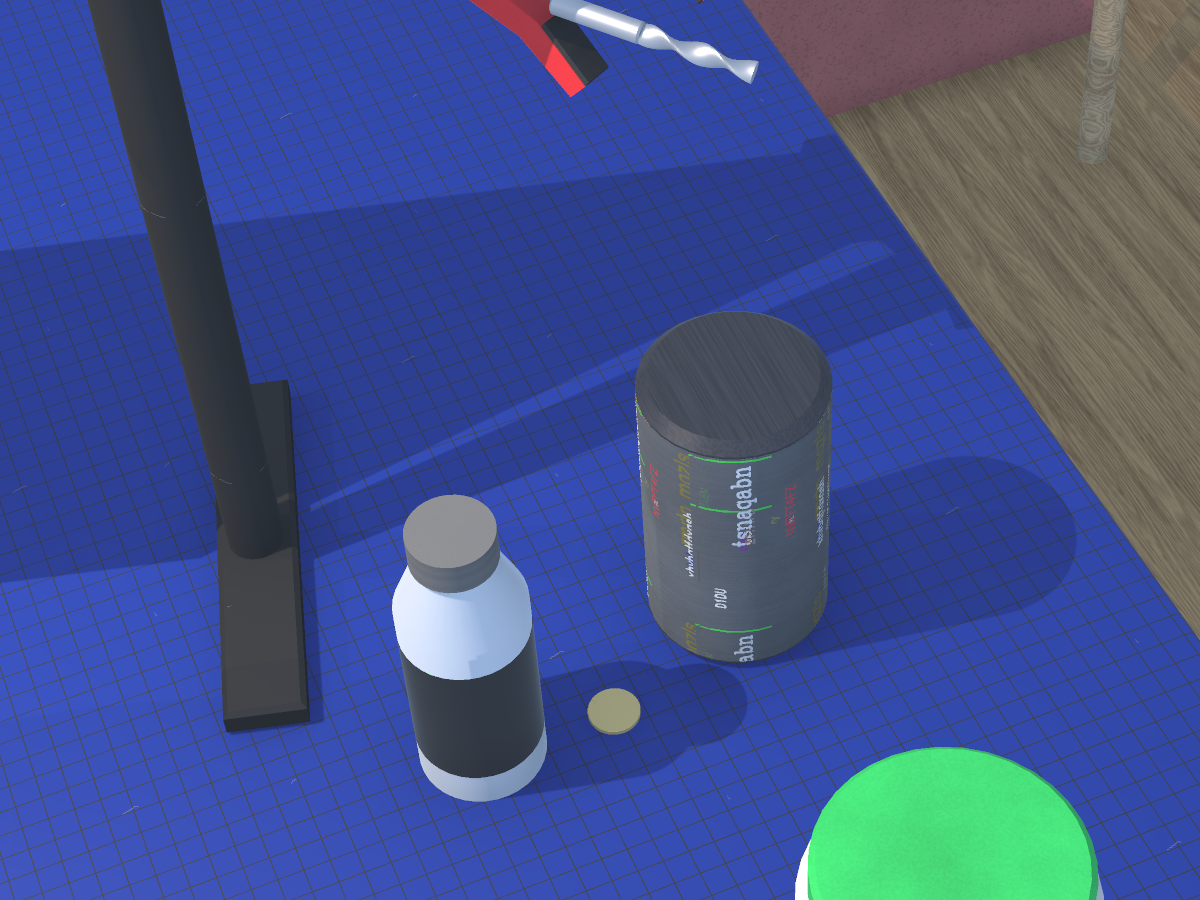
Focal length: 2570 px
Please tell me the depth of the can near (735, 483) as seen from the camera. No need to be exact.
847 mm
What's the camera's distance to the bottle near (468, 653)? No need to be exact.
831 mm
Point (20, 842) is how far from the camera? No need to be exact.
895 mm
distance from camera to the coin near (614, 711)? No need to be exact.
915 mm
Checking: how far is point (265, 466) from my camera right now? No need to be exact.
928 mm
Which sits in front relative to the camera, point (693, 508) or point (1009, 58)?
point (693, 508)
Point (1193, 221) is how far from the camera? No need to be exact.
2277 mm
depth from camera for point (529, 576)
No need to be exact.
959 mm
